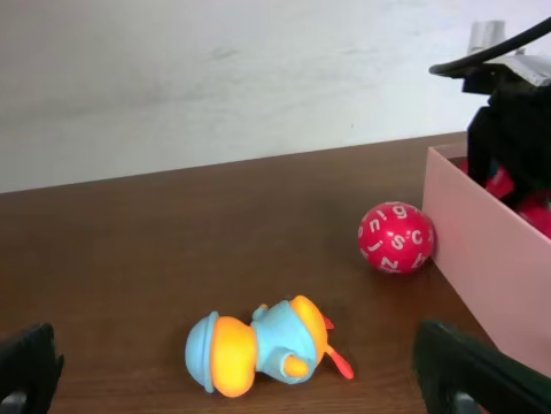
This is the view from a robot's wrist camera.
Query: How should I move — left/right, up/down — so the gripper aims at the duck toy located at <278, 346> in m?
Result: right 0.026 m, down 0.120 m
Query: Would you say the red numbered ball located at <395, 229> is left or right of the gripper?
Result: right
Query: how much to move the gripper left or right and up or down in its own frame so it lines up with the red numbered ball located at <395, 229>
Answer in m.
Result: right 0.133 m, down 0.084 m
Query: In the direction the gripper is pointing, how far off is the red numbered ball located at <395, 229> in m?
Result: 0.208 m
